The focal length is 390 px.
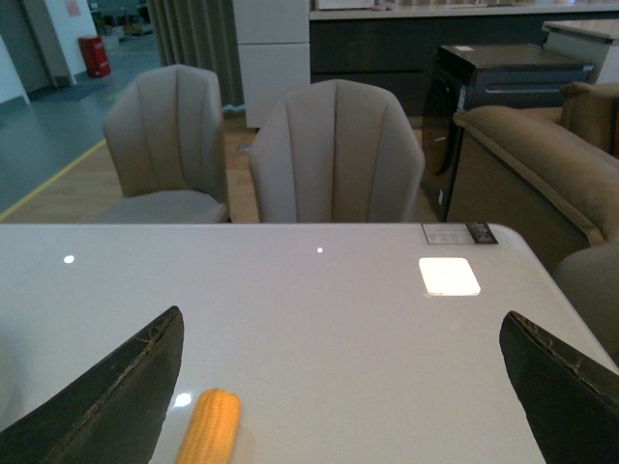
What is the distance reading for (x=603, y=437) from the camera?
6.9cm

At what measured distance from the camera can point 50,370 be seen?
515 millimetres

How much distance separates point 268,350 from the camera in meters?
0.546

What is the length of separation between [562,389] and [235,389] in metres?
0.459

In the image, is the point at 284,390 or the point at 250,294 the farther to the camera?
the point at 250,294

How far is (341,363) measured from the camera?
0.526 metres

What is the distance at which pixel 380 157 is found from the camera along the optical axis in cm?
101.4

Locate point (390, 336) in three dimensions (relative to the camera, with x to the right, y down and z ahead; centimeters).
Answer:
(11.9, 14.8, 56.8)

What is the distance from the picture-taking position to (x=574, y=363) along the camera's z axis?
7.7 cm

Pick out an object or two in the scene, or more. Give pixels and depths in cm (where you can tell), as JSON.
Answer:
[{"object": "brown sofa", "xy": [542, 163]}, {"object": "corn", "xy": [208, 427], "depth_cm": 37.9}]

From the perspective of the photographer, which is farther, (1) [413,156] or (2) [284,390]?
(1) [413,156]

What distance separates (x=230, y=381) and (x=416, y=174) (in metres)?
0.681

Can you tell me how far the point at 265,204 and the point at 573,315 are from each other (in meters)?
0.721

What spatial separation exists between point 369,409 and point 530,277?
1.339 ft

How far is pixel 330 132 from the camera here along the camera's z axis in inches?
40.55

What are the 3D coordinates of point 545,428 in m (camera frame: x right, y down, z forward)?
(0.052, 0.042, 0.084)

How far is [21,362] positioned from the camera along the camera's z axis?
529 mm

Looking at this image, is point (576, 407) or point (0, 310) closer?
point (576, 407)
